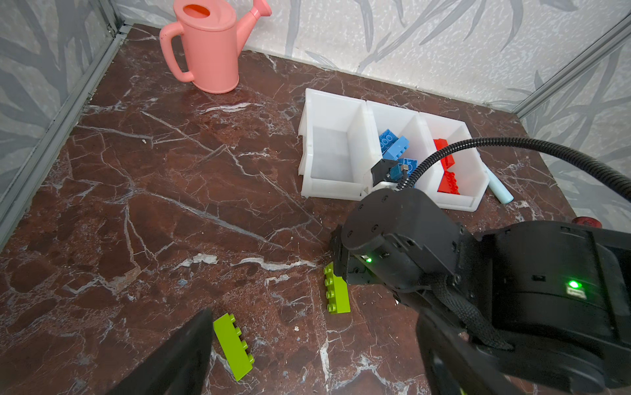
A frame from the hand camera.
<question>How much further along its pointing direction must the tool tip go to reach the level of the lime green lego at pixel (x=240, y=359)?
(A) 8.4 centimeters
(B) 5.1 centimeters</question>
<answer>A</answer>
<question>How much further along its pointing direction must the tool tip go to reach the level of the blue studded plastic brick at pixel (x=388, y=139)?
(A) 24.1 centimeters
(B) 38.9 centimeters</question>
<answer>B</answer>
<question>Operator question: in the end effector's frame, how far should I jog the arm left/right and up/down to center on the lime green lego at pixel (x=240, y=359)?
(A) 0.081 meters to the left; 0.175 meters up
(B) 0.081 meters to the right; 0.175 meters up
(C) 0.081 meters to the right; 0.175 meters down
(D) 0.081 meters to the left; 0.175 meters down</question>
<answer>D</answer>
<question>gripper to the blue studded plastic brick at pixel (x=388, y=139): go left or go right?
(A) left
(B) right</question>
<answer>B</answer>
